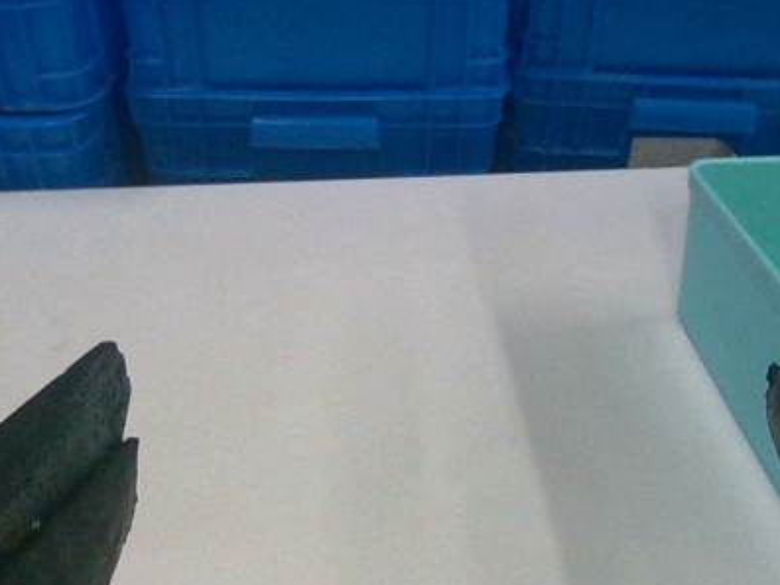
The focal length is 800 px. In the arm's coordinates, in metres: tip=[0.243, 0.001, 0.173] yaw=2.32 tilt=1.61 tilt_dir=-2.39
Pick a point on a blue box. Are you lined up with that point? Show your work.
Blue box: pixel (727, 312)
Where the gripper would land, going straight down: below the picture
Gap right in the picture: about 0.165 m
Gap up in the picture: about 0.244 m
Picture right, in the arm's axes = (cos(yaw), sin(yaw)) = (cos(2.32), sin(2.32)) = (-0.681, 0.732)
Picture up, in the arm's axes = (-sin(yaw), cos(yaw)) = (-0.732, -0.681)
Move = gap right * picture right + gap up * picture up = 0.165 * (-0.681, 0.732) + 0.244 * (-0.732, -0.681) = (-0.291, -0.045) m
New position = tip + move = (0.243, 0.001) + (-0.291, -0.045) = (-0.048, -0.044) m
Length of the move = sqrt((-0.291)^2 + (-0.045)^2) = 0.294 m
Lined up (within 0.02 m)? 0.294 >= 0.02, so no
